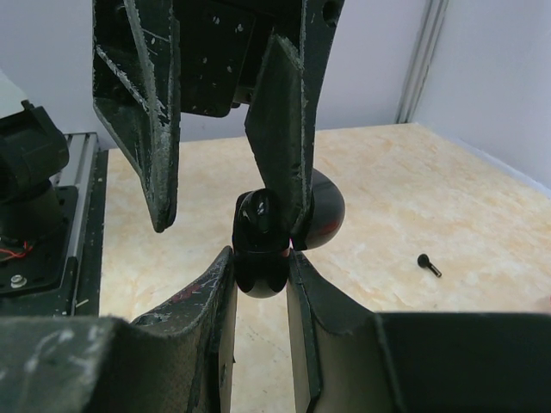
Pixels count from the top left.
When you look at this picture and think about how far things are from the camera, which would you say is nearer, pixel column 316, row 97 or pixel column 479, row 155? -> pixel column 316, row 97
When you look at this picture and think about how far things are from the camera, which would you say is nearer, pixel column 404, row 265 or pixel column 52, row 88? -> pixel column 404, row 265
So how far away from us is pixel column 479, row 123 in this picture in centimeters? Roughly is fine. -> 70 cm
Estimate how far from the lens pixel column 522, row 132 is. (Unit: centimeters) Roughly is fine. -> 62 cm
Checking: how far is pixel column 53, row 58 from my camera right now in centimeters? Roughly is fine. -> 57 cm
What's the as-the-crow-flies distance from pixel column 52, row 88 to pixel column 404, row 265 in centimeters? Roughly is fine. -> 65 cm
